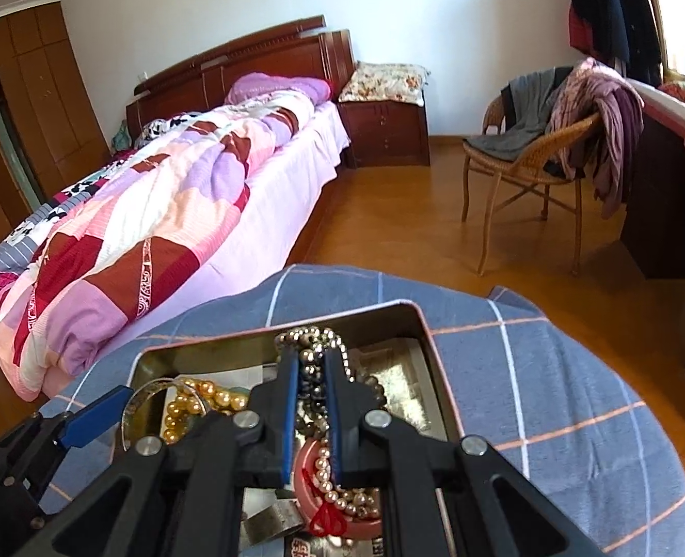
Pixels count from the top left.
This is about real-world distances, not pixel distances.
Question: What is the direct line distance between the point at (387, 136) and the point at (428, 224)?
Answer: The distance from the point at (387, 136) to the point at (428, 224) is 0.75 m.

Question: From where this photo was taken, how far away is the point at (258, 382)?
Answer: The z-distance from the camera to the point at (258, 382) is 0.21 m.

Question: I need the actual distance from the point at (443, 161) to the point at (258, 382), not the on-screen one.
Answer: The vector from the point at (443, 161) to the point at (258, 382) has a length of 2.02 m.

Question: With the point at (428, 224) as zero, what's the depth of the point at (429, 82)?
Answer: The point at (429, 82) sits deeper in the scene than the point at (428, 224), by 0.39 m.

Question: Tell me the distance from the viewpoint to the point at (252, 88).
Answer: As far as I can tell, the point at (252, 88) is 1.63 m from the camera.

